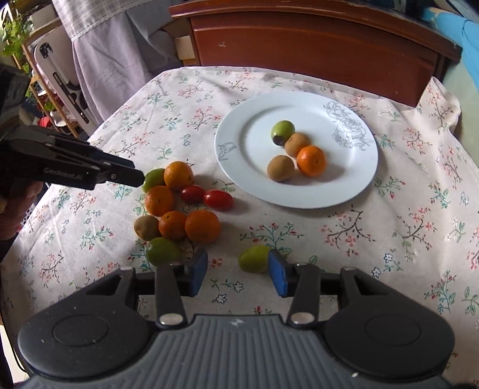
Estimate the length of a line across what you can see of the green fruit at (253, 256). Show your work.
True size: about 2.4 cm
Edge pixels: (251, 272), (255, 245)
Size in the image = sqrt((255 - 251)^2 + (272 - 245)^2) = 27 px
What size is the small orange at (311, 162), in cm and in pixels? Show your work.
True size: about 3.2 cm
Edge pixels: (308, 145), (314, 176)
Size in the image = sqrt((314 - 308)^2 + (176 - 145)^2) = 32 px
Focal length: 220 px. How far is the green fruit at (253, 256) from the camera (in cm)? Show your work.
Distance = focal length * true size / size in the image = 220 * 2.4 / 27 = 19.6 cm
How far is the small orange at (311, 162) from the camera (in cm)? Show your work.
Distance = focal length * true size / size in the image = 220 * 3.2 / 32 = 22.0 cm
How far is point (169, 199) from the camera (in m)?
0.225
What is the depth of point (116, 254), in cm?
21.5
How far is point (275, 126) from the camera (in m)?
0.255
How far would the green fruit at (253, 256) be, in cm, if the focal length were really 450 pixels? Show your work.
Distance = focal length * true size / size in the image = 450 * 2.4 / 27 = 40.0 cm
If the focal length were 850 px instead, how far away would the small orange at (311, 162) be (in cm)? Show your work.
Distance = focal length * true size / size in the image = 850 * 3.2 / 32 = 85.0 cm
